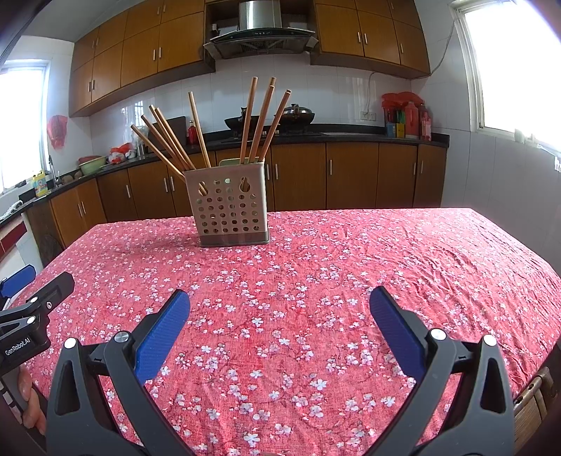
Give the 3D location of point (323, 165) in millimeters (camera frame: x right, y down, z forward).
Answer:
(301, -434, 1445)

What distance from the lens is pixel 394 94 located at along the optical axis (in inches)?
63.36

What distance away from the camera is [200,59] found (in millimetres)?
1211

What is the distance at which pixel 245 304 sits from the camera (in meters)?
0.249

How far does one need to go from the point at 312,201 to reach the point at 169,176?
1.067m

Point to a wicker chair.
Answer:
(533, 403)

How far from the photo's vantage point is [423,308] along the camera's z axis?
0.208 metres

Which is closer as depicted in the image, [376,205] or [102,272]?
[102,272]

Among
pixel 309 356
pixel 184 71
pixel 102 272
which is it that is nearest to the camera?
pixel 309 356

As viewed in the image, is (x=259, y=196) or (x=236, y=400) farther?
(x=259, y=196)

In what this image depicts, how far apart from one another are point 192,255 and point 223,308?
14.7 cm

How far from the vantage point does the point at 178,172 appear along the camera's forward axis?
32.6 cm

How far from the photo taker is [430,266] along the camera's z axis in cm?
28.0

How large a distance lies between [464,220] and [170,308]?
648 millimetres

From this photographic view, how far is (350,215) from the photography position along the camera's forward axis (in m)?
0.480

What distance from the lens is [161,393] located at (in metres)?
0.133

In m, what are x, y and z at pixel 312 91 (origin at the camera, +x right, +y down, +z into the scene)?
(0.296, -1.258, 1.695)

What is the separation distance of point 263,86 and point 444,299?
79.83 inches
